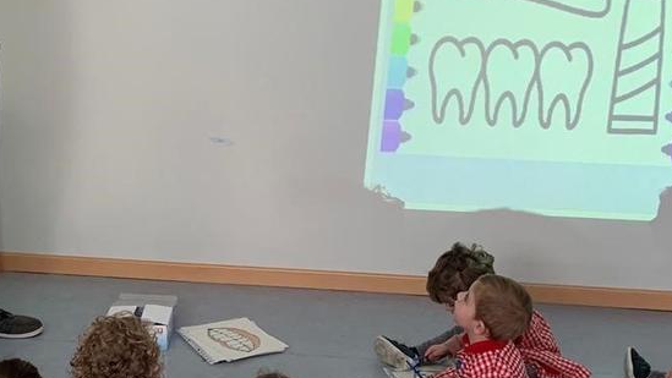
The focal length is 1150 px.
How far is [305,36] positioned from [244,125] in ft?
1.26

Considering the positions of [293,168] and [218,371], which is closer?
[218,371]

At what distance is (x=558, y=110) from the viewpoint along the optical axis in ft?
13.3

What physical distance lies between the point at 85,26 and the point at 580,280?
1.98 m

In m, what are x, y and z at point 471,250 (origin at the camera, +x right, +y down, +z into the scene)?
(0.39, 0.18, 3.40)

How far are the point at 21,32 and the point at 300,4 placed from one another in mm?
986

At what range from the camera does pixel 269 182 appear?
413cm

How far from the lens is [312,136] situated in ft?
13.4

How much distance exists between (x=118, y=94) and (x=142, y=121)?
0.42ft

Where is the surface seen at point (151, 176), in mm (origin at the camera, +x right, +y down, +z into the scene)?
(-665, -44, 4114)

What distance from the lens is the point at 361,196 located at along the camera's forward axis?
13.6 feet

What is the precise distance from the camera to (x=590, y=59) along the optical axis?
4007 mm

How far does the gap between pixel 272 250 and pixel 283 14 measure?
859 mm

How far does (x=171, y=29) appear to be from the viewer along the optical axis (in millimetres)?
3970

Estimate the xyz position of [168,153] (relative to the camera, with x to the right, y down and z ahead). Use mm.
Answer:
(-600, -127, 4088)

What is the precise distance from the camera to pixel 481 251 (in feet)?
11.2

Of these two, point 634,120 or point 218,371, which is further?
point 634,120

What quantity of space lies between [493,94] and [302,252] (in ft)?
2.90

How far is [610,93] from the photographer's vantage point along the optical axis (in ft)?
13.2

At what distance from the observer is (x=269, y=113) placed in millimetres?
4053

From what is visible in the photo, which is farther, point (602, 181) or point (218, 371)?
point (602, 181)
